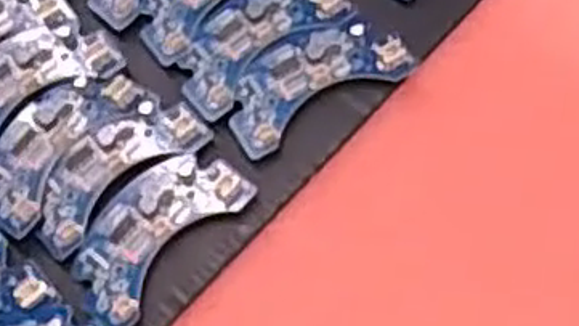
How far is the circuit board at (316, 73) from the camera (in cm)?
38.0
